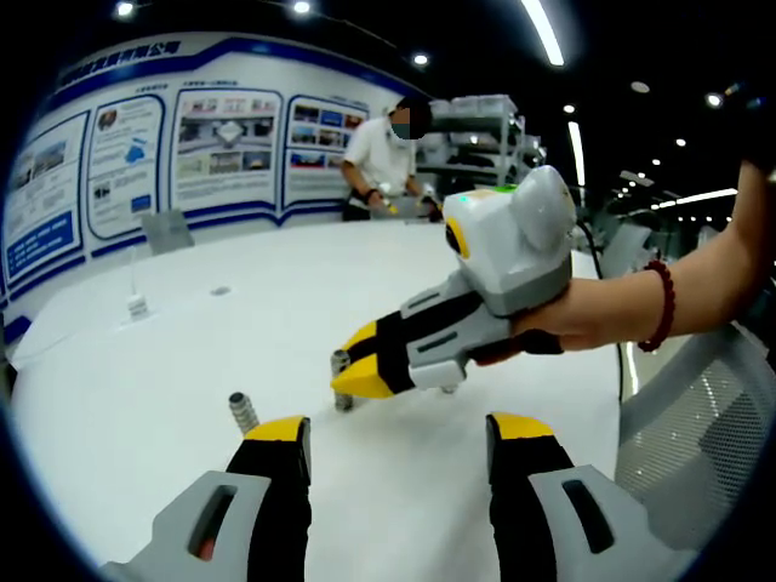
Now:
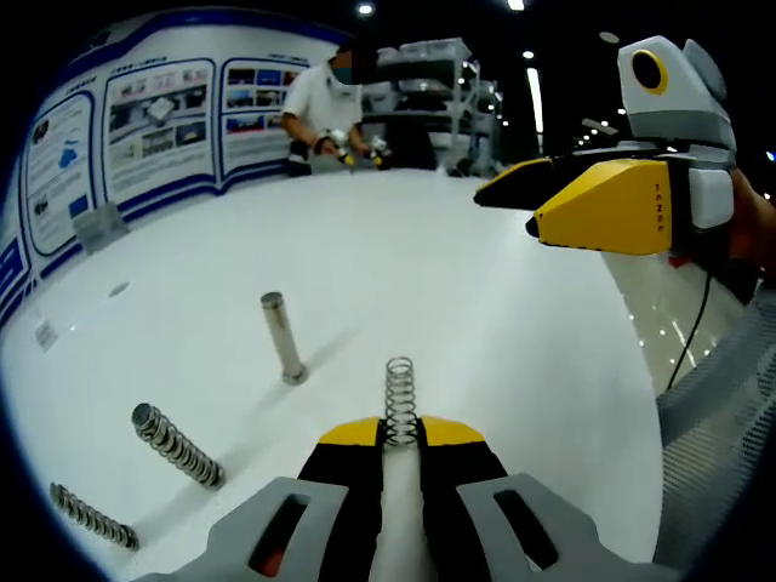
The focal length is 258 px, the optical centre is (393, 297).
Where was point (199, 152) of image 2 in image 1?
[263, 180]
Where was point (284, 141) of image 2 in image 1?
[341, 182]
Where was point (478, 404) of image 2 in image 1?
[492, 382]
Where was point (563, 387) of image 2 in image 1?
[545, 382]
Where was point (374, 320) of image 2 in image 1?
hidden
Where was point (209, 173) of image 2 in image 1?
[270, 202]
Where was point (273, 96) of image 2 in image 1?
[334, 137]
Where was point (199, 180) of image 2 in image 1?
[261, 206]
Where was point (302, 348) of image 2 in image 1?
hidden
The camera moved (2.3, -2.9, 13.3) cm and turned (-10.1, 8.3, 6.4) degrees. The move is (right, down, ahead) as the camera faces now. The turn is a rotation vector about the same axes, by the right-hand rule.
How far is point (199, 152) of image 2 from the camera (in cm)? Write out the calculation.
Same point in image 1: (263, 180)
Lens distortion: too large to triangulate
Depth by eye ≈ 132.0 cm
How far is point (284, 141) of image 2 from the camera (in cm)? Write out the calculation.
Same point in image 1: (341, 182)
Lens distortion: too large to triangulate
Depth by eye ≈ 193.1 cm
